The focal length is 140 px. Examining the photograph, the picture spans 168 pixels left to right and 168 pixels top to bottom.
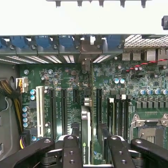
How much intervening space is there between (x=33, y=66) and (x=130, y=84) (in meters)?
0.172

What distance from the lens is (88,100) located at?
18.4 cm

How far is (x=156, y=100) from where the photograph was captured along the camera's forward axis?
0.819 ft

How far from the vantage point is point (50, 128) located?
242 mm

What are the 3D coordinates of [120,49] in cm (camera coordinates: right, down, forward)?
(3.5, -3.4, 13.4)

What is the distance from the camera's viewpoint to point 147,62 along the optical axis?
0.237m

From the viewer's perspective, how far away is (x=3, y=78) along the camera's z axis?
0.639 ft

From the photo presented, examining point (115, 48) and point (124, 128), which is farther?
point (124, 128)

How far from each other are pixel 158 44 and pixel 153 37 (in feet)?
0.295

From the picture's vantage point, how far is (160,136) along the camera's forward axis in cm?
25.3

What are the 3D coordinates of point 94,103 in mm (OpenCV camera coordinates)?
(18, 34, 243)

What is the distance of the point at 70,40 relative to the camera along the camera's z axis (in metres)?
0.119

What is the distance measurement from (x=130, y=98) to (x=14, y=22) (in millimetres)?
198

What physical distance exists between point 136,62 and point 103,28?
171 millimetres

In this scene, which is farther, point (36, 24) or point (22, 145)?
point (22, 145)

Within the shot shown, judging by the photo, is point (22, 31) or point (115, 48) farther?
point (115, 48)

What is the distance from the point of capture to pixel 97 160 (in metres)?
0.250
